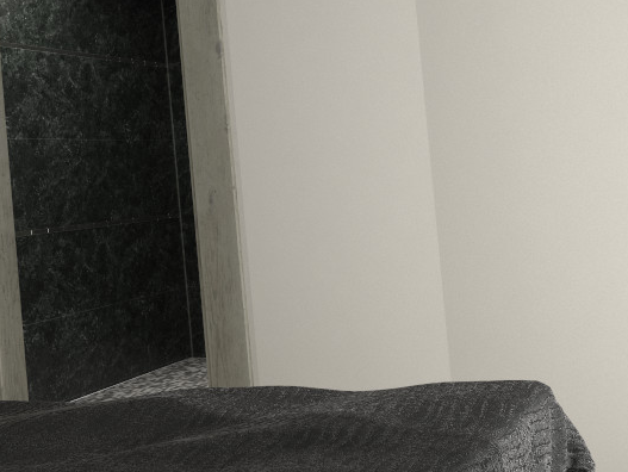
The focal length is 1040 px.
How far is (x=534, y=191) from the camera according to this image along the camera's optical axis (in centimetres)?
343

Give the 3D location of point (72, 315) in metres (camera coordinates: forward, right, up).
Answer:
(6.92, -1.48, -0.48)

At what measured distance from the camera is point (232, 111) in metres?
3.95

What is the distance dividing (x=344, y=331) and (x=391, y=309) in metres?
0.20

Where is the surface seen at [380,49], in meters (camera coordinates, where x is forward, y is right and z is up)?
(3.69, 0.23, 0.66)

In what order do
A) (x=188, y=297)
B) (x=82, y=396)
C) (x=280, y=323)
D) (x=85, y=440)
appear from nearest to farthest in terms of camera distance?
(x=85, y=440) < (x=280, y=323) < (x=82, y=396) < (x=188, y=297)

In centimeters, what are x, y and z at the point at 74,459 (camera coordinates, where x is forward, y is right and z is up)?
(174, -36, -34)

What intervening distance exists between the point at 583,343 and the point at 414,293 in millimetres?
639

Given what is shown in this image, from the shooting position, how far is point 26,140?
6.61 metres

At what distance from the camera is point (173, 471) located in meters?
1.54

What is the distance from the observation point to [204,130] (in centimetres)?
401

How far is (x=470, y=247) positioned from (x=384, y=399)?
71.3 inches

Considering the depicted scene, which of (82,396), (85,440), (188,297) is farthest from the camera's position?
(188,297)

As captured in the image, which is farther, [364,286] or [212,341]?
[212,341]

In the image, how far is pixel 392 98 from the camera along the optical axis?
3.68 meters

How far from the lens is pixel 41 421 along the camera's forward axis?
1967mm

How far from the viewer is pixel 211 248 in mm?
4041

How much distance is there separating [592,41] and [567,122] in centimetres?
28

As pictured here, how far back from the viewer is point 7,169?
4.83m

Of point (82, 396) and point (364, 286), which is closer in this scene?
point (364, 286)

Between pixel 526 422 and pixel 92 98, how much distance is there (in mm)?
5949

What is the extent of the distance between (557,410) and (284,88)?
226cm

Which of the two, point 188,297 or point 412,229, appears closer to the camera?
point 412,229
